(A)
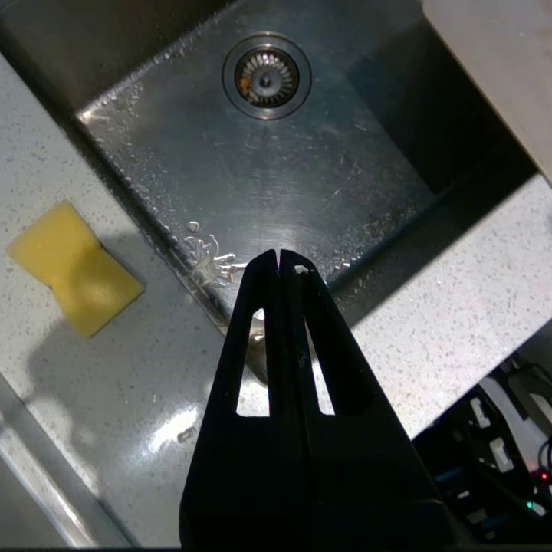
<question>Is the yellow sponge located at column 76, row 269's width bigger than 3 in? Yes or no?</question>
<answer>No</answer>
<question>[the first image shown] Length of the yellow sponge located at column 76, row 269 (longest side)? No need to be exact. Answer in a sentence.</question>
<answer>The longest measurement of the yellow sponge located at column 76, row 269 is around 4 in.</answer>
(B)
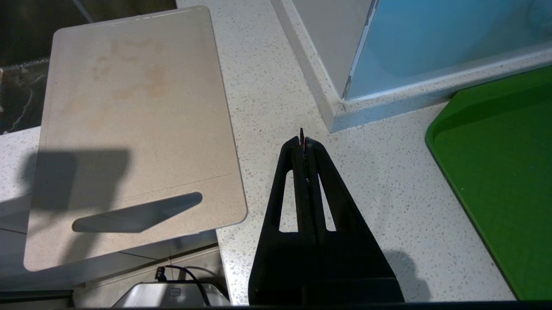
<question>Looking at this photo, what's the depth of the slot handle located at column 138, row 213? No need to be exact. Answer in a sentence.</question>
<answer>The camera sees the slot handle located at column 138, row 213 at a depth of 12 in.</answer>
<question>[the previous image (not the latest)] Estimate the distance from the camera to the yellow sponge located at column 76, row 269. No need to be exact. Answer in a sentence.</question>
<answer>From the lens, the yellow sponge located at column 76, row 269 is about 15 in away.</answer>
